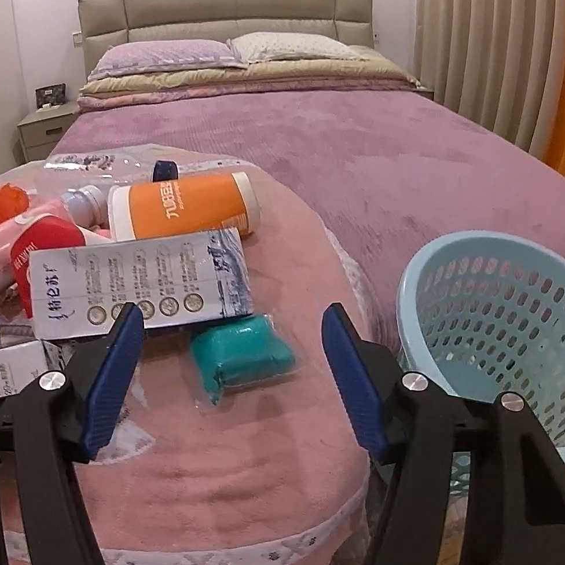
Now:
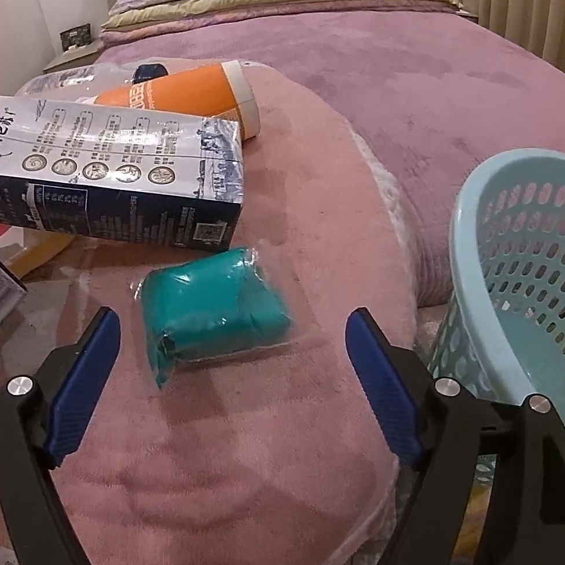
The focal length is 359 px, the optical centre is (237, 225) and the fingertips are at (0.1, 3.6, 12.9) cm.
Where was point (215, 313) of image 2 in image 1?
[250, 354]
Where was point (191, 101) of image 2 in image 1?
[210, 206]
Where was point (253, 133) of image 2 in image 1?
[252, 230]
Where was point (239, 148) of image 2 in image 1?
[242, 257]
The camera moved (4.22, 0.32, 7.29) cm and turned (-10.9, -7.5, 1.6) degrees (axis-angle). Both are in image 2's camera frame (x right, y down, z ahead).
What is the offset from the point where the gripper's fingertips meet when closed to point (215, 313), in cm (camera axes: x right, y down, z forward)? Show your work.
In image 1: (250, 354)
Lens distortion: small
Corrected for the turn = (250, 354) rotated by (10.9, 7.5, -1.6) degrees = (298, 281)
Shift in x = 298 − 215 = 83 px
Pixels from centre = 298 − 237 = 61 px
Depth = (focal length × move right − pixels from centre × move ahead) / shift = (359 × 4.22 − 61 × 7.29) / 83 = (1514.98 − 444.69) / 83 = 1070.29 / 83 = 12.9 cm
Right of the camera = (x − centre x) × depth / focal length = (215 − 237) × 12.9 / 359 = -0.8 cm
Down from the camera = (y − centre y) × depth / focal length = (313 − 225) × 12.9 / 359 = 3.2 cm
From the fingertips = (right, down, depth) − fingertips = (-0.8, 3.2, 12.9) − (0.1, 3.6, 12.9) = (-0.9, -0.4, 0.0) cm
Would closing now pinch that exact spot? yes
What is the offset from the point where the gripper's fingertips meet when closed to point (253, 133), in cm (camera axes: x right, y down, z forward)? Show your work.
In image 1: (252, 230)
Lens distortion: small
Corrected for the turn = (252, 230) rotated by (10.9, 7.5, -1.6) degrees = (300, 159)
Shift in x = 300 − 253 = 47 px
Pixels from centre = 300 − 237 = 63 px
Depth = (focal length × move right − pixels from centre × move ahead) / shift = (359 × 4.22 − 63 × 7.29) / 47 = (1514.98 − 459.27) / 47 = 1055.71 / 47 = 22.5 cm
Right of the camera ≈ 1.0 cm
Down from the camera ≈ -6.0 cm
From the fingertips = (right, down, depth) − fingertips = (1.0, -6.0, 22.5) − (0.1, 3.6, 12.9) = (0.9, -9.6, 9.6) cm
Would closing now pinch that exact spot? no
